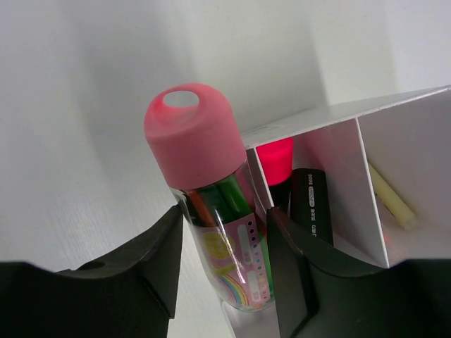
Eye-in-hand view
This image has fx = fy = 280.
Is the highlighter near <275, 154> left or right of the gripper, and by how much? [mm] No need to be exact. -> 31 right
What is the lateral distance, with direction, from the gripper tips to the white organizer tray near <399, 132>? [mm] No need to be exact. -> 109 right
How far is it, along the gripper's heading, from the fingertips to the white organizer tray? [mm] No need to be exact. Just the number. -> 50
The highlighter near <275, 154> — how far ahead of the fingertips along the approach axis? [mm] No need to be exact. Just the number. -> 39
